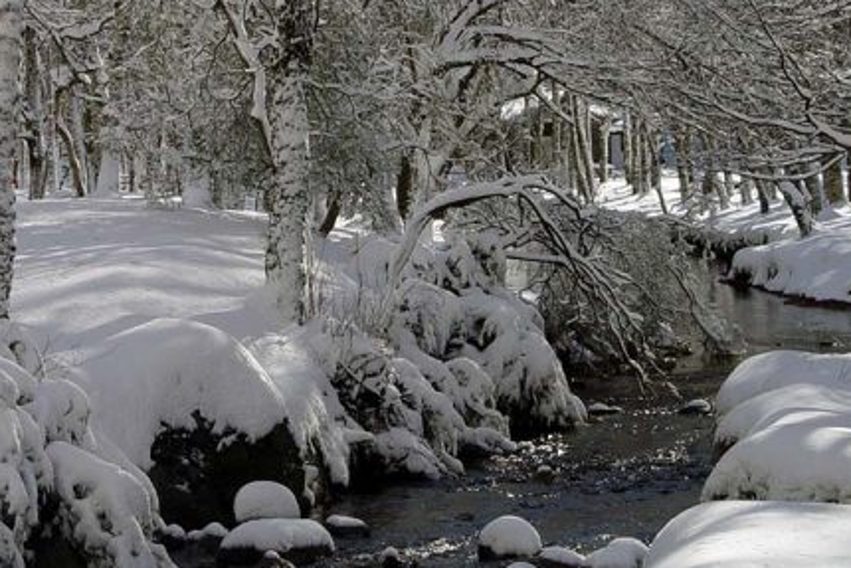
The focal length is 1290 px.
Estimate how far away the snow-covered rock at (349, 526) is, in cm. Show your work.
Edge pixels: (325, 525), (370, 527)
Actual size ≈ 35.5 cm
Size in the image = sqrt((370 - 325)^2 + (527 - 525)^2) = 45 px
Distance from the camera = focal length * actual size / size in the image = 1290 * 35.5 / 45 = 1017.7 cm
